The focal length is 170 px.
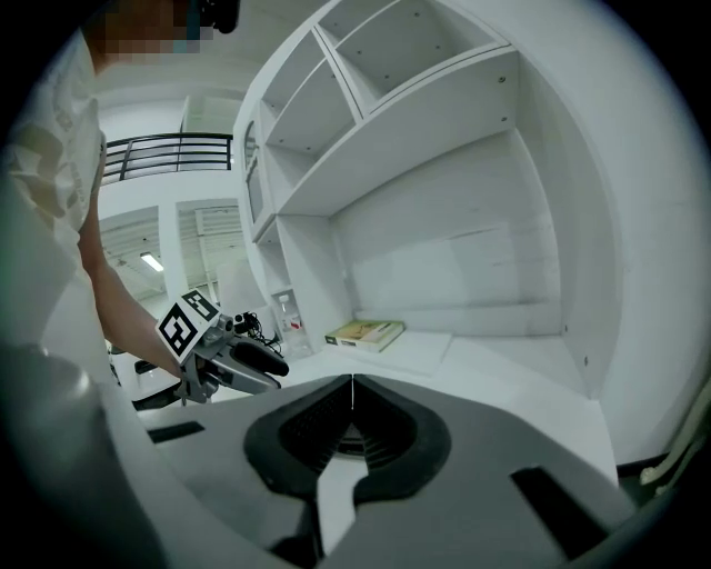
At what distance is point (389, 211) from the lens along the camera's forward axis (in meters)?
0.505

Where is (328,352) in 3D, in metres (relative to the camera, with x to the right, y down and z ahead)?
(-0.093, 0.215, 0.540)

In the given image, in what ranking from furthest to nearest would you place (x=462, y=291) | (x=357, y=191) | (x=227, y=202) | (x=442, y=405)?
(x=227, y=202), (x=357, y=191), (x=462, y=291), (x=442, y=405)

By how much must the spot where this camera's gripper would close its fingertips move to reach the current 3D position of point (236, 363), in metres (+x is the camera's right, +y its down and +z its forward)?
(-0.148, 0.044, 0.073)

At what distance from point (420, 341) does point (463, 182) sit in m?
0.439

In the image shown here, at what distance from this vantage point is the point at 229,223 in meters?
2.596

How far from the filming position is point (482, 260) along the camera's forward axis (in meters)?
0.362

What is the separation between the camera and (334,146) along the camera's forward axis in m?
0.281

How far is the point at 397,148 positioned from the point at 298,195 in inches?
11.33

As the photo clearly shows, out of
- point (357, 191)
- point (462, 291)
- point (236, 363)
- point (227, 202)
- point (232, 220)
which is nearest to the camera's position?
point (236, 363)

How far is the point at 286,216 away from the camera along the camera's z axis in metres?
0.533

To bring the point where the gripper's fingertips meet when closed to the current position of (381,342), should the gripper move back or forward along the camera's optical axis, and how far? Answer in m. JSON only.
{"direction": "forward", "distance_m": 0.339}

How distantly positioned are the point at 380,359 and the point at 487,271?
1.154ft

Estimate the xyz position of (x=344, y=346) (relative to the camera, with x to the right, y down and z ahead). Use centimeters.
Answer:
(-3.6, 18.4, 52.3)

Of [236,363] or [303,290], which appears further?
[303,290]

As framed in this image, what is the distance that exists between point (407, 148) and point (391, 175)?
0.122 meters

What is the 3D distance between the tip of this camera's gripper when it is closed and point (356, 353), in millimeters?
390

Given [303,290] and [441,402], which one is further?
[303,290]

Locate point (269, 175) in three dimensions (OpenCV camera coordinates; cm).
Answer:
(-30.8, -40.5, 49.1)

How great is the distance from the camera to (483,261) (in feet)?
1.182

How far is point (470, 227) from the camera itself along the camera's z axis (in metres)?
0.364

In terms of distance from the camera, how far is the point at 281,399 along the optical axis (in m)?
0.069

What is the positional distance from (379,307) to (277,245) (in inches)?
22.32

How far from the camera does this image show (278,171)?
1.688ft

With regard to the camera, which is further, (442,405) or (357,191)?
(357,191)

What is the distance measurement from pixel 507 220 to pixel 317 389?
1.591 ft

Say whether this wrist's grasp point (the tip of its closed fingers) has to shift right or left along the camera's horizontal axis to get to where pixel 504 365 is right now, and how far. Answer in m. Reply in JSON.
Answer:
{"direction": "right", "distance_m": 0.301}
